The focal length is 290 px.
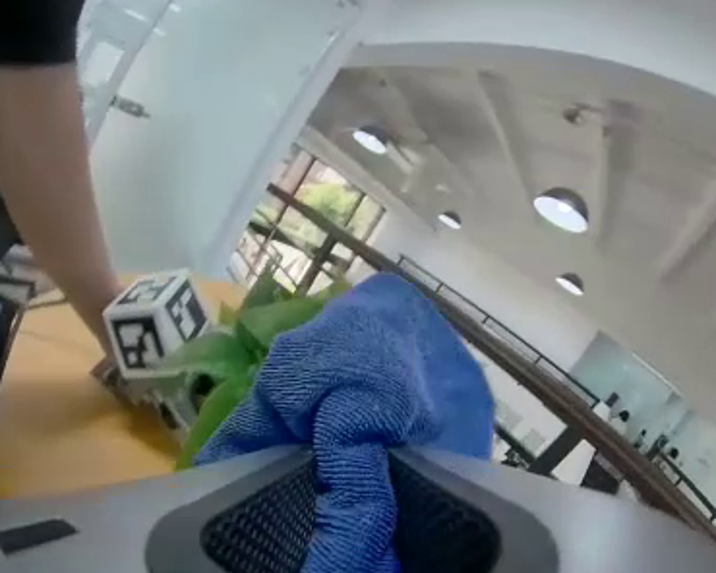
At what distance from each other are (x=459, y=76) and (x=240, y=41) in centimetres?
300.8

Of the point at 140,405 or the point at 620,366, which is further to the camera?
the point at 620,366

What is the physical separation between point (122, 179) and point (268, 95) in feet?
3.30

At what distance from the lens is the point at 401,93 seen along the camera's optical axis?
433.8cm

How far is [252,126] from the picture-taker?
1.68 m

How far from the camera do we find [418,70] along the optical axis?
138.60 inches

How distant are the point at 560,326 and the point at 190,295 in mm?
6485

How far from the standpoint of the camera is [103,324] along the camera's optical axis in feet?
0.77

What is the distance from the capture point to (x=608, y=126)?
7.660ft

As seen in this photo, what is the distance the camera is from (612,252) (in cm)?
457.1

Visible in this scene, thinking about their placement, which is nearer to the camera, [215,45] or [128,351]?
[128,351]

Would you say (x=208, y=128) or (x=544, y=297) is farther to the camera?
(x=544, y=297)

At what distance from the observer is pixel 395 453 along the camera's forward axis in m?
0.09

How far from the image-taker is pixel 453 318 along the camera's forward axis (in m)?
1.01

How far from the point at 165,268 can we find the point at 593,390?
6.91m

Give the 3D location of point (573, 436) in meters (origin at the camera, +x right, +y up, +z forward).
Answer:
(0.637, -0.434, 0.686)

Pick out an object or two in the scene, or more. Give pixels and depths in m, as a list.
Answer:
- cloth [357,382]: 0.095 m

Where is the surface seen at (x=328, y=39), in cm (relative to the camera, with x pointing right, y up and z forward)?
(-19.1, 161.2, 159.8)
